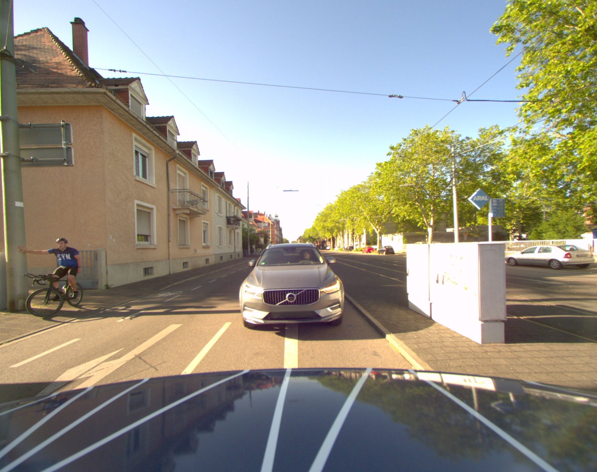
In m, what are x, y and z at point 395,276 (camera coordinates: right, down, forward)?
(4.65, 1.95, 11.52)

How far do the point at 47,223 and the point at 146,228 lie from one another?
11.8 feet

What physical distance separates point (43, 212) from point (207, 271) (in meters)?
8.71

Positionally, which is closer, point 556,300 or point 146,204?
point 556,300

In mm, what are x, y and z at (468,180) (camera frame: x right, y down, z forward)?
(18852, -6034, 27591)

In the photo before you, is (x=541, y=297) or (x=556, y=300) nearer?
(x=556, y=300)

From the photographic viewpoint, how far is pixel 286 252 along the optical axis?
5876 mm

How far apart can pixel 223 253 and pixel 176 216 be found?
10539mm

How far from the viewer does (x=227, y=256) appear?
26.0 metres

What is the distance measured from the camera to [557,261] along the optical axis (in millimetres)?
14143

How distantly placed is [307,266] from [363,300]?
93.1 inches

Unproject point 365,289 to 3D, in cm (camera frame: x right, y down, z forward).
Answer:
(231, 187, 820)

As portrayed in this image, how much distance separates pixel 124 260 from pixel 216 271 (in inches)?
268

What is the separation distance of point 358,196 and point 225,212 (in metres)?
25.3

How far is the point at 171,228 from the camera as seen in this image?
14.1 metres

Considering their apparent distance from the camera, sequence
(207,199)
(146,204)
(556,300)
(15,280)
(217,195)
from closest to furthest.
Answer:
(15,280) < (556,300) < (146,204) < (207,199) < (217,195)

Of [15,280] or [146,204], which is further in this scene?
[146,204]

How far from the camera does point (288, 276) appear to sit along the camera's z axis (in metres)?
4.66

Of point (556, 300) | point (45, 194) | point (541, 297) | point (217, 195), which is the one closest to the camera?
point (556, 300)

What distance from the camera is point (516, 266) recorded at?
1674 centimetres

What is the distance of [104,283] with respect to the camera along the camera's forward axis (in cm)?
880

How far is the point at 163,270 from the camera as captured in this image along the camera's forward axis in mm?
12894

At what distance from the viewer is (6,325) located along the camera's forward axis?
5040 millimetres
